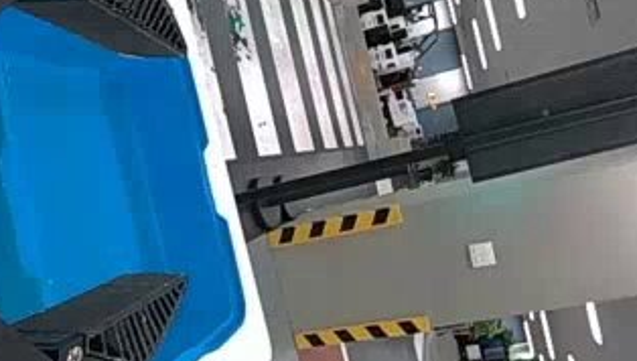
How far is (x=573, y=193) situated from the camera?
7.147 feet

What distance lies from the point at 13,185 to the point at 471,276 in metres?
2.36

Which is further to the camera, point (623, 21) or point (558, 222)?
point (623, 21)

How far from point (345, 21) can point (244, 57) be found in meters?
4.87

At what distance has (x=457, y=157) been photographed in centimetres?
160.3

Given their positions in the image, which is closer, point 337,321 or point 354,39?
point 337,321

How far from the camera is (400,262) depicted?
245.5cm

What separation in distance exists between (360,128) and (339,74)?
97.5cm

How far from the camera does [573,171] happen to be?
7.225 feet

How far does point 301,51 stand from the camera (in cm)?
434.0

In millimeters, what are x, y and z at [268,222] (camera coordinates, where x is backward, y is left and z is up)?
(-2643, 289, -243)

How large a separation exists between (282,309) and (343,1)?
559.4 cm

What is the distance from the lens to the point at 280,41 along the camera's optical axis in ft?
12.35

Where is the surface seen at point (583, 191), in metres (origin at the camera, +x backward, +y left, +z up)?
(-2.163, -1.347, -0.057)

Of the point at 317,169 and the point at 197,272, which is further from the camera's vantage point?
the point at 317,169

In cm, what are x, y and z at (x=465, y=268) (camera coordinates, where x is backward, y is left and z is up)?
(-236.0, -79.7, -47.6)

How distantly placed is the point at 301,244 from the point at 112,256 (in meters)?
2.19

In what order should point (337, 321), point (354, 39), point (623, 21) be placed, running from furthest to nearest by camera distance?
point (354, 39), point (623, 21), point (337, 321)

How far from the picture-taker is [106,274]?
1.407ft

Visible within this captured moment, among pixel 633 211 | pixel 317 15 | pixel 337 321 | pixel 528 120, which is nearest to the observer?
pixel 528 120

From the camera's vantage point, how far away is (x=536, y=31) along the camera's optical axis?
550.9cm

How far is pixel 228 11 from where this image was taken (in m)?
2.80

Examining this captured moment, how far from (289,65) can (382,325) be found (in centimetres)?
233.2
